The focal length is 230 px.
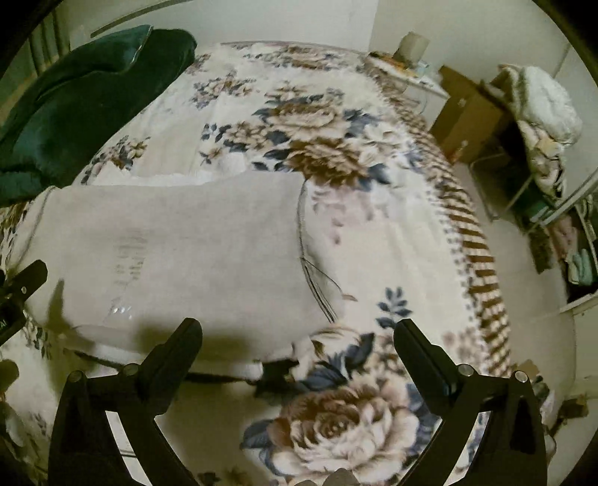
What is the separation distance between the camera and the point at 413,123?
0.385m

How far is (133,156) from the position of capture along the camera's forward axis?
0.925ft

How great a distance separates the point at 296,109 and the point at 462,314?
406mm

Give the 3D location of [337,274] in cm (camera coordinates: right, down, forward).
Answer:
(3.9, 2.2, 23.2)

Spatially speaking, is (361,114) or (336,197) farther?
(361,114)

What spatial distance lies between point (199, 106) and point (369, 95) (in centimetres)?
36.0

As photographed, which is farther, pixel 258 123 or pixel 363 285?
pixel 258 123

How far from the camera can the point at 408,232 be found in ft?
0.863

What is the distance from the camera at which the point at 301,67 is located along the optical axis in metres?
0.452

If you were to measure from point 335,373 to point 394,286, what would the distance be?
0.110 metres

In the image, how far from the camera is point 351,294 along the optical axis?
0.741ft

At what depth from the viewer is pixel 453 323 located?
221mm

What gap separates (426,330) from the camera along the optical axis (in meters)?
0.216

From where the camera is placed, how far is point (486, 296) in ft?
0.779

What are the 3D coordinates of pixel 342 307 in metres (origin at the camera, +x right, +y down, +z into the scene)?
(0.042, 0.054, 0.220)

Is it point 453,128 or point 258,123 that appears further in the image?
point 453,128

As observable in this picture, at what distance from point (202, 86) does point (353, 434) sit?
639mm

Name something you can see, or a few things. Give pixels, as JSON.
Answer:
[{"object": "black strap", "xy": [224, 378]}]
